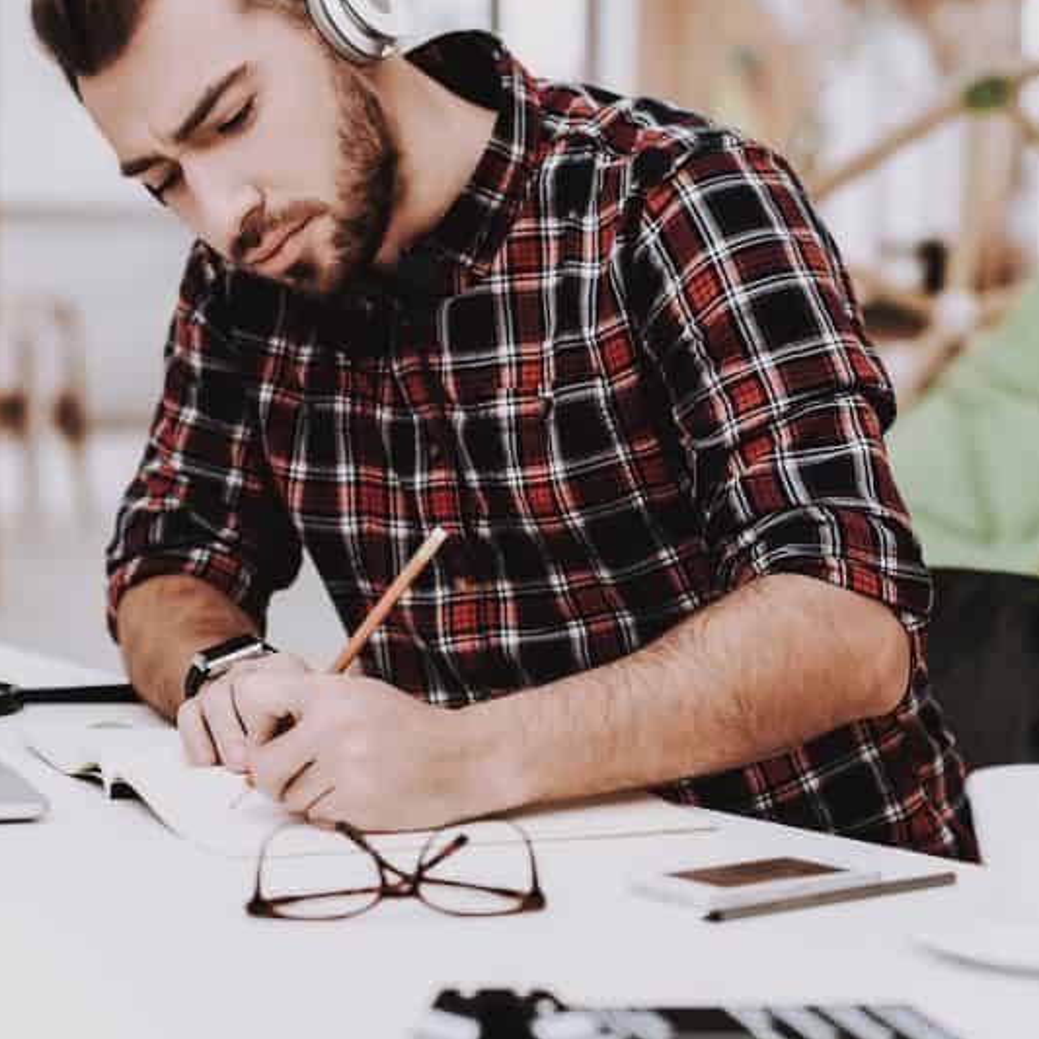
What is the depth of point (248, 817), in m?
1.474
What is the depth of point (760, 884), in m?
1.293
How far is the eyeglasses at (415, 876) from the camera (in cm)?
131.2
